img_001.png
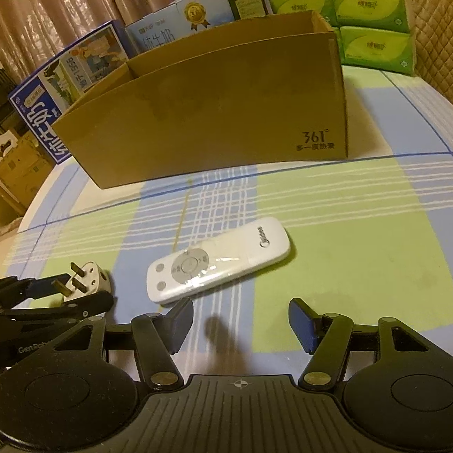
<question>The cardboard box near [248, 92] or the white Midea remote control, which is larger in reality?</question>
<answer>The cardboard box.</answer>
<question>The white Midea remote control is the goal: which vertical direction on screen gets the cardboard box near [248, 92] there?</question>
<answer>Down.</answer>
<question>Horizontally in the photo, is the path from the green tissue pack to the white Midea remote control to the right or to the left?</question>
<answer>Left.</answer>
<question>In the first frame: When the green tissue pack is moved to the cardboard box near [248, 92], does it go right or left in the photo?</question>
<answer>Left.</answer>
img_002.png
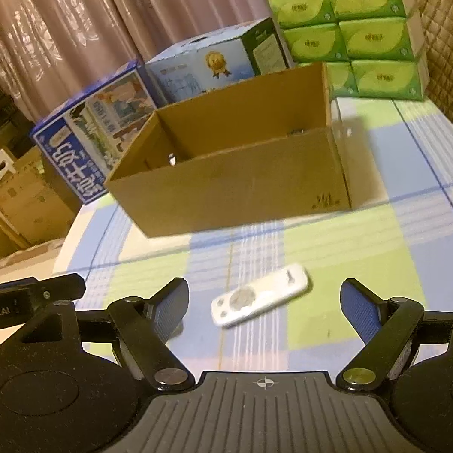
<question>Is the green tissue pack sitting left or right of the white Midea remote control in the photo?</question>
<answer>Right.</answer>
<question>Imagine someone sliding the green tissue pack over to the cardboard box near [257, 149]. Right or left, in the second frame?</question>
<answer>Left.</answer>
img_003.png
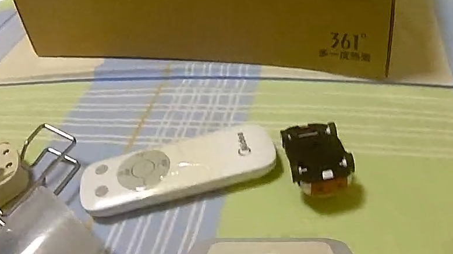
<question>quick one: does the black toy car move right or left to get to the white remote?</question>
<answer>Left.</answer>
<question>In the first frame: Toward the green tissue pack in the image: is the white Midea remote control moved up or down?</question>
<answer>Up.</answer>
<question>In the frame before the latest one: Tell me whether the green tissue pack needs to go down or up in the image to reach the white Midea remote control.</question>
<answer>Down.</answer>
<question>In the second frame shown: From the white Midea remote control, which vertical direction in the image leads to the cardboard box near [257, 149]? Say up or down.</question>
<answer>Up.</answer>
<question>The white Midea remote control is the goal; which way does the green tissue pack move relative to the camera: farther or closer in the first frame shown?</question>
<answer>Closer.</answer>
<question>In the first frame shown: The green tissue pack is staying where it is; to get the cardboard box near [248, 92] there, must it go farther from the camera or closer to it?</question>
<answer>Farther.</answer>
